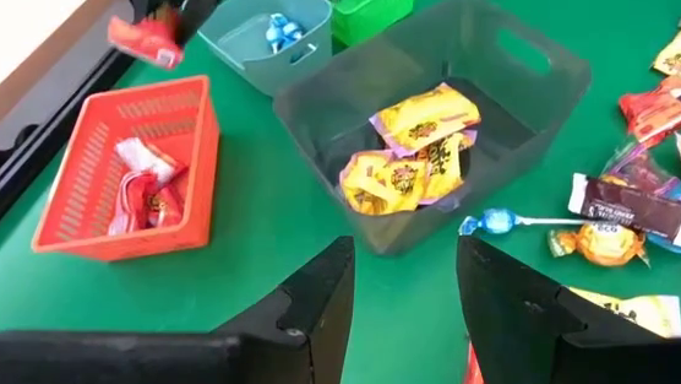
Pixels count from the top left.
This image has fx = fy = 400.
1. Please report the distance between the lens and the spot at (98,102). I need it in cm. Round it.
About 36 cm.
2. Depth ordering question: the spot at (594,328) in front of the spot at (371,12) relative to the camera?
Yes.
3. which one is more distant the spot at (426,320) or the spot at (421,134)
The spot at (421,134).
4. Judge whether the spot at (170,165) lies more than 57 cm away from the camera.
No.
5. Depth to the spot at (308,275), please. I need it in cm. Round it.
About 8 cm.
